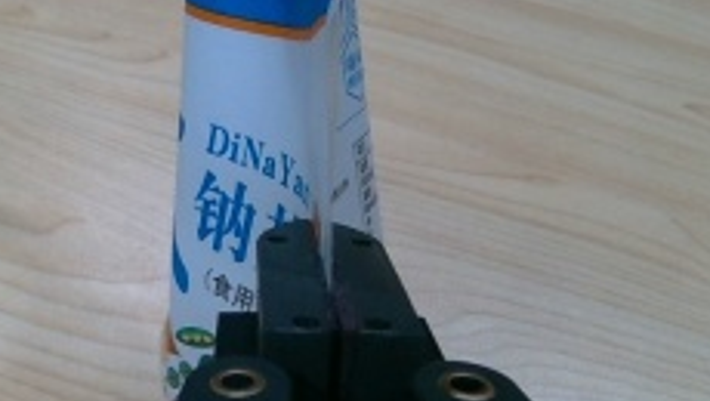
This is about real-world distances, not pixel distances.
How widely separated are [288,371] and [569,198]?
21.4 cm

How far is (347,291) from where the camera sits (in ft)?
0.295

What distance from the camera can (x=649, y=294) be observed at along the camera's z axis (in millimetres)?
250

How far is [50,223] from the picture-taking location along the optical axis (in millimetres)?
251

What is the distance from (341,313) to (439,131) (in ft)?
0.695

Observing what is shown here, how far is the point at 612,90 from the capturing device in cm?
30.8

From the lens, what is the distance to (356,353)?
0.258 ft

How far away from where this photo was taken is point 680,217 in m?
0.270

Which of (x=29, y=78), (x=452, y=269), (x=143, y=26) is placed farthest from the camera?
(x=143, y=26)

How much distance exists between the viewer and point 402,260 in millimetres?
251

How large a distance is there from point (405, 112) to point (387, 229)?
0.061 m

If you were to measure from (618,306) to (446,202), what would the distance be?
0.071m

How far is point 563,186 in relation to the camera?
0.276m

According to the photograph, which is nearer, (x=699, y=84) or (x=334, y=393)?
(x=334, y=393)

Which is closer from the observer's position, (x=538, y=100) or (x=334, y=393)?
(x=334, y=393)

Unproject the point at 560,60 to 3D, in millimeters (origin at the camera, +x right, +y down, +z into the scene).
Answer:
(89, -61, 317)

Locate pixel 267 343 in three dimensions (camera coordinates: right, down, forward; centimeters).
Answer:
(-1.1, 1.7, 7.9)
